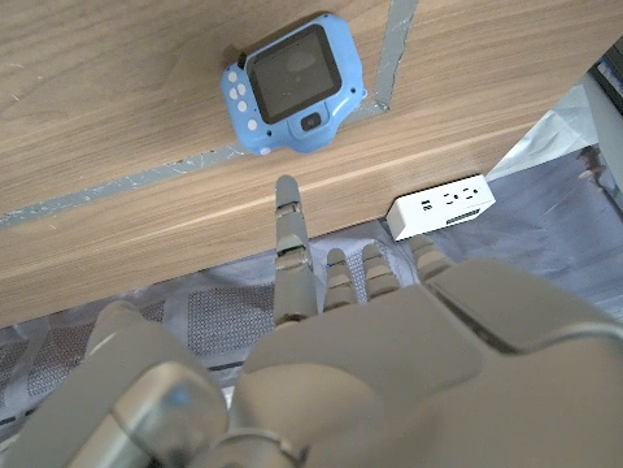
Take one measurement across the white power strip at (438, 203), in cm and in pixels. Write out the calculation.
Real span ~ 6.7 cm
Opposite edges: (434, 186), (445, 227)
Span in pixels = sqrt((445 - 434)**2 + (227 - 186)**2) = 42 px
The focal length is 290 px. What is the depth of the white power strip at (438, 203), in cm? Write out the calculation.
Depth = focal length * real span / span in pixels = 290 * 6.7 / 42 = 46.3 cm
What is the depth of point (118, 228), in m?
0.323
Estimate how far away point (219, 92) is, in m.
0.201
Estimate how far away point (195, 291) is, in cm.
49.4
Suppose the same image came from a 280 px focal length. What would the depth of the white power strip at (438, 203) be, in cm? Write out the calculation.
Depth = focal length * real span / span in pixels = 280 * 6.7 / 42 = 44.7 cm
